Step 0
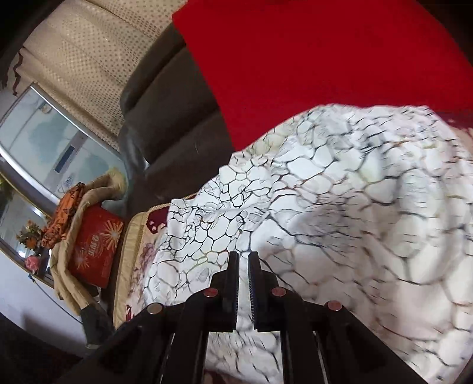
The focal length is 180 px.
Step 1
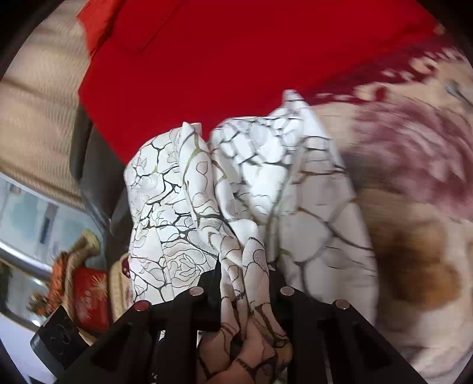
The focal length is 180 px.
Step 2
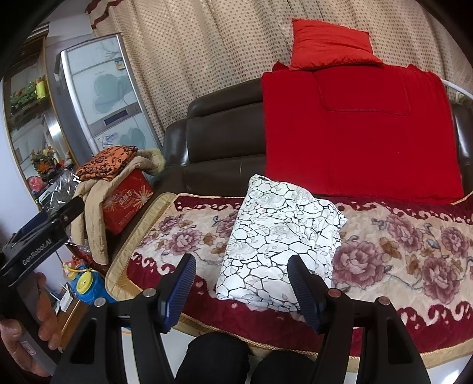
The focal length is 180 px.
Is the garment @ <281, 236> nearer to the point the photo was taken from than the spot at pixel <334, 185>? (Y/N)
Y
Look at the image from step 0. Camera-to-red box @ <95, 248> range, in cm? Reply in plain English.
The range from the camera to the red box @ <95, 248> is 48.1 cm.
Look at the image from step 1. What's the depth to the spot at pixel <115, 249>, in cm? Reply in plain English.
The depth of the spot at pixel <115, 249> is 65.3 cm.
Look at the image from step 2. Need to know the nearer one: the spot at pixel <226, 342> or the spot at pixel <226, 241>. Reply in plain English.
The spot at pixel <226, 342> and the spot at pixel <226, 241> differ in depth, and the closer of them is the spot at pixel <226, 342>.
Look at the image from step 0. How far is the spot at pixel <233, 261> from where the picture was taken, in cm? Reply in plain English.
Seen from the camera, the spot at pixel <233, 261> lies at a depth of 12.2 cm.
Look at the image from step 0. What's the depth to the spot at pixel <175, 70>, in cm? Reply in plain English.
Looking through the camera, the spot at pixel <175, 70> is about 36.7 cm away.
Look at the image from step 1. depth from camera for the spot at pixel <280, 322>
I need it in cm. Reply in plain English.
The spot at pixel <280, 322> appears at a camera distance of 6.6 cm.
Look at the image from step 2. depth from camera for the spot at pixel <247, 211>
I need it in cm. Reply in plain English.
The spot at pixel <247, 211> lies at roughly 48.1 cm from the camera.
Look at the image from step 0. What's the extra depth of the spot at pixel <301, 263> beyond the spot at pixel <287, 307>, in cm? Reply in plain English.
Taking the spot at pixel <287, 307> as the reference, the spot at pixel <301, 263> is farther away by 6.8 cm.
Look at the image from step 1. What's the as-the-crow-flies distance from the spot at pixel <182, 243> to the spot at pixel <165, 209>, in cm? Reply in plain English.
From the spot at pixel <182, 243> to the spot at pixel <165, 209> it is 3.4 cm.
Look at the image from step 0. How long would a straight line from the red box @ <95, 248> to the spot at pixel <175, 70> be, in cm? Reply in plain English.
In the real scene, the red box @ <95, 248> and the spot at pixel <175, 70> are separated by 62.6 cm, point to point.
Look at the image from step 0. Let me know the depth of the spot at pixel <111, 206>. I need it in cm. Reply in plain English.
Along the camera's viewing axis, the spot at pixel <111, 206> is 62.1 cm out.
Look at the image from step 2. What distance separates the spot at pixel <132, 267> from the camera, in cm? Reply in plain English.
The camera is separated from the spot at pixel <132, 267> by 56.6 cm.
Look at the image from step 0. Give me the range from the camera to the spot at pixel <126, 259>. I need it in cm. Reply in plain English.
The spot at pixel <126, 259> sits 52.0 cm from the camera.
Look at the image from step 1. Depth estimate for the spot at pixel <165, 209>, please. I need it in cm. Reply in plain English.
The depth of the spot at pixel <165, 209> is 14.1 cm.
